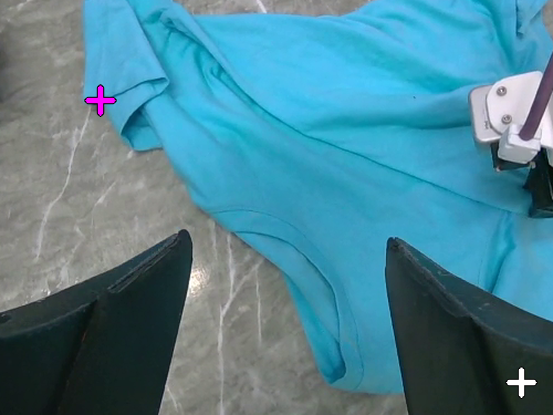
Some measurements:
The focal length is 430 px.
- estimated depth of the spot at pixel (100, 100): 0.363 m
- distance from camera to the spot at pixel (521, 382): 0.055 m
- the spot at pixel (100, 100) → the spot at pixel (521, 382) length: 0.372 m
